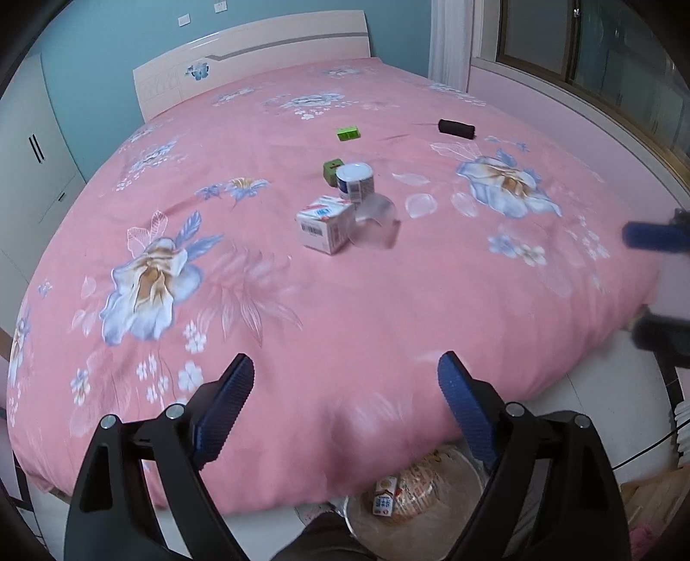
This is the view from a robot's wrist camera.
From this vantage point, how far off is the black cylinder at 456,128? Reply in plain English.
The range from the camera to the black cylinder at 456,128 is 48.7 centimetres.

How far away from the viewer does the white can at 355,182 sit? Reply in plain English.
The white can at 355,182 is at a depth of 30.7 centimetres.

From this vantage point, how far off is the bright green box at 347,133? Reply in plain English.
Measured from the camera, the bright green box at 347,133 is 48.7 centimetres away.

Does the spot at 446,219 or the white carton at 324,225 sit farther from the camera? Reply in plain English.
Checking the spot at 446,219 against the white carton at 324,225, the farther from the camera turns out to be the spot at 446,219.

